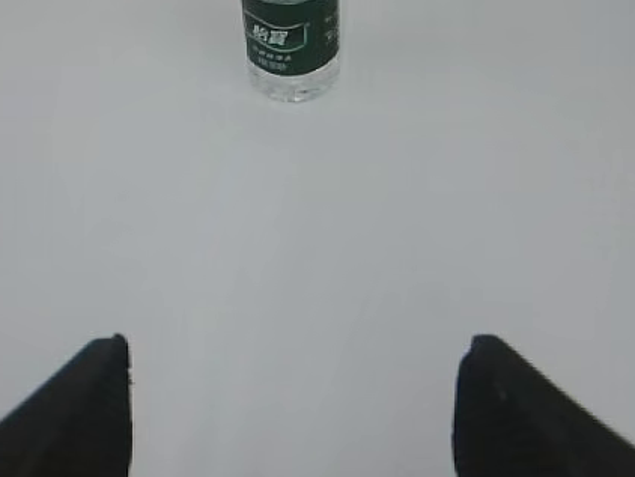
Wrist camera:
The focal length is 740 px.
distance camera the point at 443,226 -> Approximately 16.1 in.
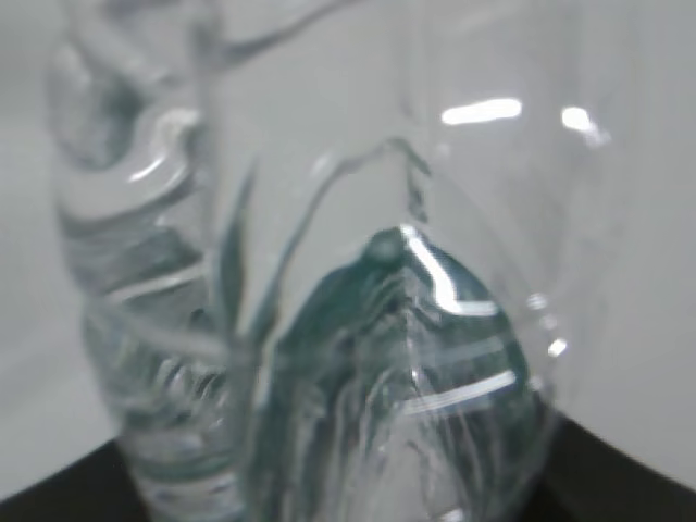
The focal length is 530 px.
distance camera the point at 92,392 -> Approximately 8.9 in.
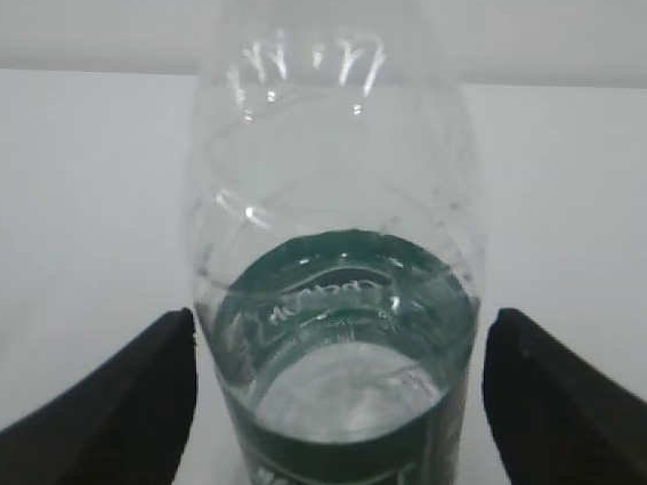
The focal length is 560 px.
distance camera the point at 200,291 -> Approximately 9.5 in.
